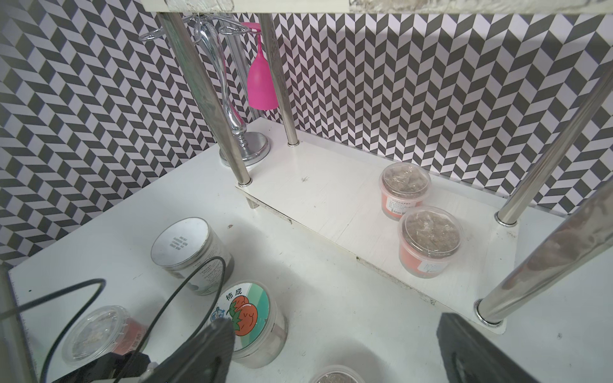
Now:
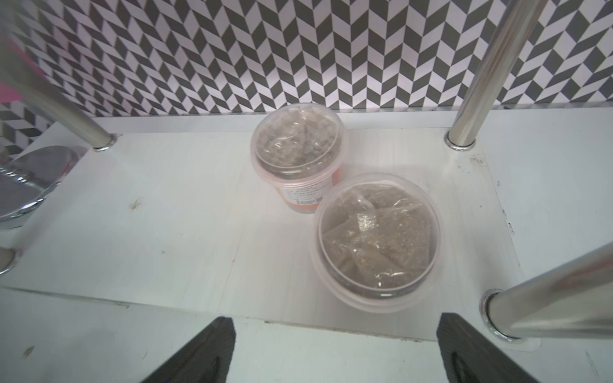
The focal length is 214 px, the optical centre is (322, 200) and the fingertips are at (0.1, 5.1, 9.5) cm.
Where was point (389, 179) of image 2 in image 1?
[447, 215]
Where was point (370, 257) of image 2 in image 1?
[424, 239]
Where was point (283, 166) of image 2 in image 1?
[394, 188]
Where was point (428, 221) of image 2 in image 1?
[457, 238]
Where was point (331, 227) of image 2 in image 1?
[410, 222]
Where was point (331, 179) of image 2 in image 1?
[415, 205]
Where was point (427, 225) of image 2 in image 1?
[456, 239]
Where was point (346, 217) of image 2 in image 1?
[418, 221]
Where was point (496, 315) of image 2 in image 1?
[481, 309]
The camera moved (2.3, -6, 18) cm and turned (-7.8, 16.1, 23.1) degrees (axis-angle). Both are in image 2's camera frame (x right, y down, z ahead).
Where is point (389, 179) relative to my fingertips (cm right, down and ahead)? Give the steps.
Same point in image 1: (447, 215)
Lens distortion: small, but non-square pixels can throw off triangulation
Depth by eye: about 14.6 cm
Right of the camera: about 4.5 cm
Down from the camera: about -1.3 cm
Offset = (right, down, depth) - fingertips = (4.5, -1.3, 14.6) - (0.1, 5.1, 9.5) = (4.4, -6.4, 5.1) cm
Between the fingers? no
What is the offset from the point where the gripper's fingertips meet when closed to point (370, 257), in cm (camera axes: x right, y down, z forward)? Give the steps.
Same point in image 1: (424, 239)
Lens distortion: small
Without the rotation = (424, 239) rotated by (7.8, -16.1, -23.1) degrees = (359, 180)
Parallax in y = 180 - 257 = -77 px
Pixels from centre = 180 - 200 = -20 px
Depth = (focal length * move down - pixels from centre * move ahead) / parallax = (214 * (-6) - (-20) * 18) / (-77) = (-1284 - (-360)) / (-77) = -924 / (-77) = 12.0 cm
Right of the camera: about 2.6 cm
Down from the camera: about 3.0 cm
Offset = (right, down, depth) - fingertips = (2.6, 3.0, 12.0) - (0.1, 5.1, 9.5) = (2.5, -2.1, 2.5) cm
Between the fingers? no
